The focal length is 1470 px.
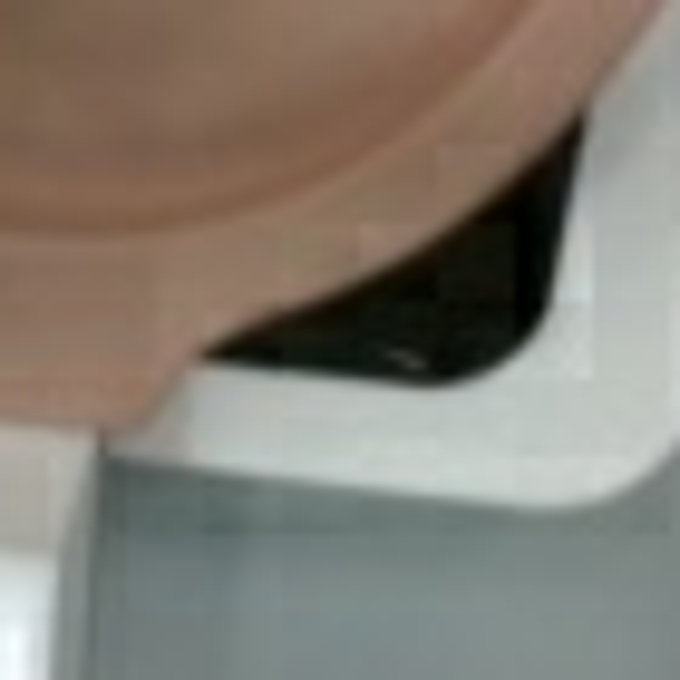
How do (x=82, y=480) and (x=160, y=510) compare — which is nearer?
(x=82, y=480)

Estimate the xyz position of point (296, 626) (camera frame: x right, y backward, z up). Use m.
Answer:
(-0.007, -0.227, -0.044)

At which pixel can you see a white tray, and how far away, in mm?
[636,364], 174 mm

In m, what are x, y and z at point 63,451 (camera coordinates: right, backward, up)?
(-0.029, -0.153, -0.012)

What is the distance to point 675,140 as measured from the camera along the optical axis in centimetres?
16.5

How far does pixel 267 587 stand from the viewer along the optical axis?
0.225m

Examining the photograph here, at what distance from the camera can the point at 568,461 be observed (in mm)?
178

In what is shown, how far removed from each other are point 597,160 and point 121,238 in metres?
0.055

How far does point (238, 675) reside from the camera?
0.230 metres

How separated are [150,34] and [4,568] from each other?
0.183 feet

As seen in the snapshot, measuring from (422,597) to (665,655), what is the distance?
0.125ft

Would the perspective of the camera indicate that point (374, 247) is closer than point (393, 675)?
Yes

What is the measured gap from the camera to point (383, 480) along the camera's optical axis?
17.9cm

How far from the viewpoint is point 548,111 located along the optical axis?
0.467 feet

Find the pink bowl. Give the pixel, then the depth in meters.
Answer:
(267, 92), 0.152 meters

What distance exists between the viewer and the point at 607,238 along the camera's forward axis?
169mm

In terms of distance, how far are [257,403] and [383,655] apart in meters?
0.070

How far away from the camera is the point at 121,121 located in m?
0.153
